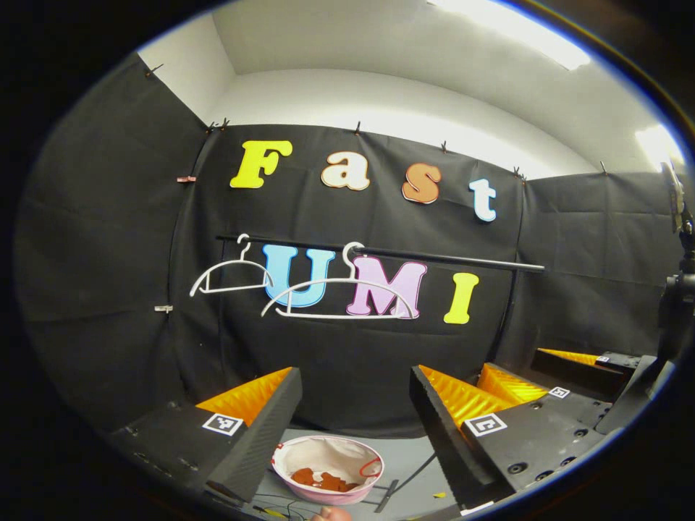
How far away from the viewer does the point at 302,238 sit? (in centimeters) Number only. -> 106.2
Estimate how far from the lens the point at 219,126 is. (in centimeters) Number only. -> 103.1
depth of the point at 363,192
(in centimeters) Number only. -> 107.3
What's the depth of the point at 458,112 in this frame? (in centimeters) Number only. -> 110.6
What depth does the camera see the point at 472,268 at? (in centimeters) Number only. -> 105.6
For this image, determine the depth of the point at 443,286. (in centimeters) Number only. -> 105.7
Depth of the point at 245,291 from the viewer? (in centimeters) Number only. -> 103.4
